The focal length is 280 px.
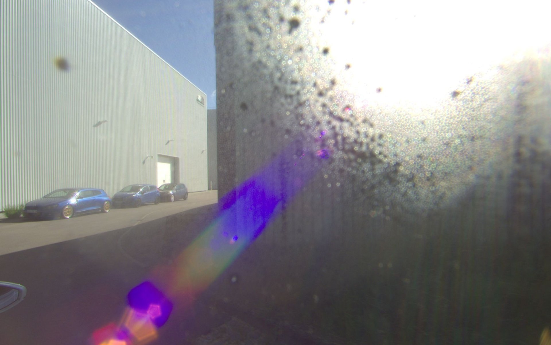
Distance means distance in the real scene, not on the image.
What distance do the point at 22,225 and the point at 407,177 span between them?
13.1 m

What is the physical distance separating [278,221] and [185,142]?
33.6 metres

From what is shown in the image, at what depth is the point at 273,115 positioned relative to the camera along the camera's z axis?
17.3ft

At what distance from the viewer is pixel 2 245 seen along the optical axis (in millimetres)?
6968

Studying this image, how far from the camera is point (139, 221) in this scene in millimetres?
12259

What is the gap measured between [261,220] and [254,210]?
216 millimetres

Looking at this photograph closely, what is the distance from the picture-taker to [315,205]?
16.9 ft

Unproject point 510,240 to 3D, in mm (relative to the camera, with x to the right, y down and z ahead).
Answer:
(3919, 1008, 4714)

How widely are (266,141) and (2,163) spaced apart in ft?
56.1

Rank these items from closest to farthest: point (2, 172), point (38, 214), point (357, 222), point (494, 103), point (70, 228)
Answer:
point (357, 222), point (494, 103), point (70, 228), point (38, 214), point (2, 172)

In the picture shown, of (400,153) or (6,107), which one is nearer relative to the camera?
(400,153)

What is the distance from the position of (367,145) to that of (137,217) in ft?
40.4

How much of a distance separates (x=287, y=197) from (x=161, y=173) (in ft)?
96.9

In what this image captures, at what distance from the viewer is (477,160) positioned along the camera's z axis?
4.84m

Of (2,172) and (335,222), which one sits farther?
(2,172)

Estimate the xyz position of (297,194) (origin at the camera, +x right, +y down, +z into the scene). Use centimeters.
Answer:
(40, 29, 515)

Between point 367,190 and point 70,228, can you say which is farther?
point 70,228

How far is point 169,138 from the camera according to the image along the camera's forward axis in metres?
32.2

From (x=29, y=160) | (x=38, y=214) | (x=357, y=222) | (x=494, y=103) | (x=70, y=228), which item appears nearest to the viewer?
(x=357, y=222)

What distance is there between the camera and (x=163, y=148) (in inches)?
1215

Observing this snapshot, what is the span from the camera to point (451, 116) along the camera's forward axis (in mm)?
4886

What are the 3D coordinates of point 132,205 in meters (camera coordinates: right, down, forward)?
(-9.30, 1.71, 18.32)

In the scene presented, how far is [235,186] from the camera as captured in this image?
5.28 meters
